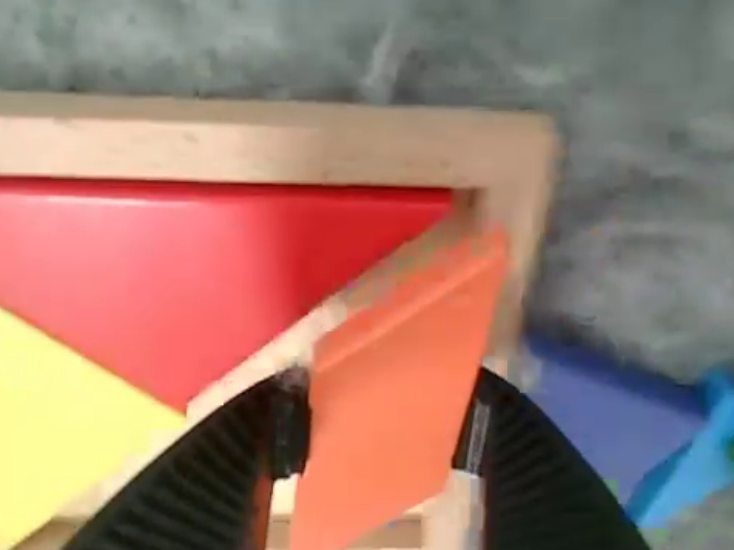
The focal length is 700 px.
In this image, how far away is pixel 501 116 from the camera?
0.372 feet

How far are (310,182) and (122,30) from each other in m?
0.037

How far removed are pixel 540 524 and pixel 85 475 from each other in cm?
10.2

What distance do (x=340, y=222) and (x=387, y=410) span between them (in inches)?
1.25

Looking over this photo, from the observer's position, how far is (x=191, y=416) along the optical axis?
0.148 meters

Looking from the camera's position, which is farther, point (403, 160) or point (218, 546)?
point (403, 160)

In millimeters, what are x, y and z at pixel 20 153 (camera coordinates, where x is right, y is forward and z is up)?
(-53, 108, 19)

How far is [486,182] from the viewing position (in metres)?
0.114

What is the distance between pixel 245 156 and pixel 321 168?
0.039 ft

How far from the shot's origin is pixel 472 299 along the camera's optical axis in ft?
0.333

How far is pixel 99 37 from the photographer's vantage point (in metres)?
0.108

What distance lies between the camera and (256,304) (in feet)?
0.411

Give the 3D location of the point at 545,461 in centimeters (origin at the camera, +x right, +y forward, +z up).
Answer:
(2.6, 10.3, -2.7)

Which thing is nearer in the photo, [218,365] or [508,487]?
[508,487]

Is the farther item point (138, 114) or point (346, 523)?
point (346, 523)

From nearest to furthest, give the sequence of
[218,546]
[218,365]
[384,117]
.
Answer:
[218,546], [384,117], [218,365]

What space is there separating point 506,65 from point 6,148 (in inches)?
3.11

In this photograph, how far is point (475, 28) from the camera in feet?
0.355

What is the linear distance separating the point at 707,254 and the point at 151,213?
0.103 metres

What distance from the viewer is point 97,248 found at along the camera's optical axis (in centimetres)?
11.7

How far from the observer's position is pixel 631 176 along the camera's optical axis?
0.125 m

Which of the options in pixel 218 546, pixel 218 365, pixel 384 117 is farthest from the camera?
pixel 218 365

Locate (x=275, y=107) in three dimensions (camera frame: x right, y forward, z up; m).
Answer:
(-0.015, 0.112, 0.027)
